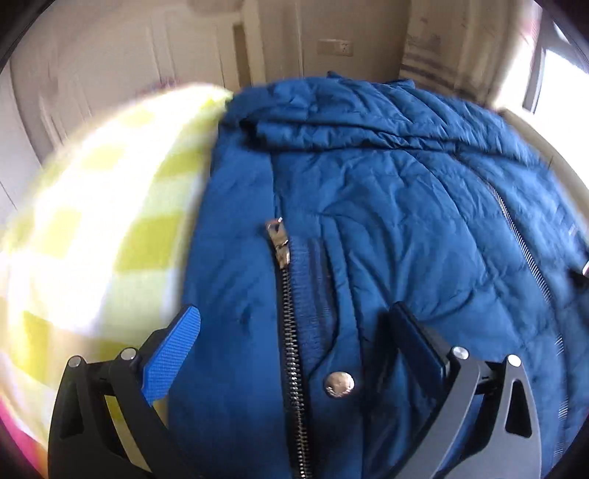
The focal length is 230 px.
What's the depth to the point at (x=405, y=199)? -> roughly 5.4 in
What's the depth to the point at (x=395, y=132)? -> roughly 7.3 in
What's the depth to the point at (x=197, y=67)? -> roughly 30.0 in
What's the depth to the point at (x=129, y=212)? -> roughly 7.0 in
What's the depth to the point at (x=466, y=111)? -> roughly 8.2 in
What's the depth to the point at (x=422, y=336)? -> roughly 2.9 in
